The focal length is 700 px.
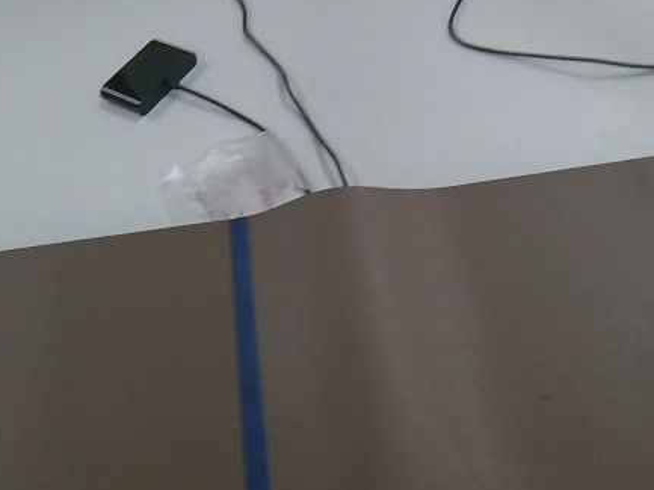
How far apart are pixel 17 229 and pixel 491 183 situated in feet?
1.151

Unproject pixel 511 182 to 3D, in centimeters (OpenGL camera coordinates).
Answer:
(9.4, 3.2, -36.2)

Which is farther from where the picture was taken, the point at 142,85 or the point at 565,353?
the point at 142,85

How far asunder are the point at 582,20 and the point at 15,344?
50.3cm

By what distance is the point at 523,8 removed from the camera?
2.013 feet

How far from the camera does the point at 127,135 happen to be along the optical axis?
0.569 metres

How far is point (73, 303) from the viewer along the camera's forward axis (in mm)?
343

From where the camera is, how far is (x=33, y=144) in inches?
22.66

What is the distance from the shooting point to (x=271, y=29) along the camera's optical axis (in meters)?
0.634

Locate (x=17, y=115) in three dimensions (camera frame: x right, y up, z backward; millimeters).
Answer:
(-262, 109, -601)

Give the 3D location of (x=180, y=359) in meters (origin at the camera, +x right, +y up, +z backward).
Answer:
(-0.067, -0.052, -0.317)

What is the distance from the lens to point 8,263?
36.3cm

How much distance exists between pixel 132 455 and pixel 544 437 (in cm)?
17.0

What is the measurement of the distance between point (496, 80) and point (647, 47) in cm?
12.3

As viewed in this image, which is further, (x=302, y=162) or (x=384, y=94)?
(x=384, y=94)

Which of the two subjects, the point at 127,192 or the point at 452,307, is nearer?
the point at 452,307

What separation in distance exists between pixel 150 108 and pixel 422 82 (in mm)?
222

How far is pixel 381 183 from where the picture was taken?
1.654ft

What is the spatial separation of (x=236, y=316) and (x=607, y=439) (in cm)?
16.9

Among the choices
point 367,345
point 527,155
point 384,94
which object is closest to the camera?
point 367,345

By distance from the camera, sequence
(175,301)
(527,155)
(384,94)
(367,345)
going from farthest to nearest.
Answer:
(384,94) > (527,155) > (175,301) > (367,345)

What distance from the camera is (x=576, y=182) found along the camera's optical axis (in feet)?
1.169

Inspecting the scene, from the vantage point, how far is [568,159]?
49.9cm
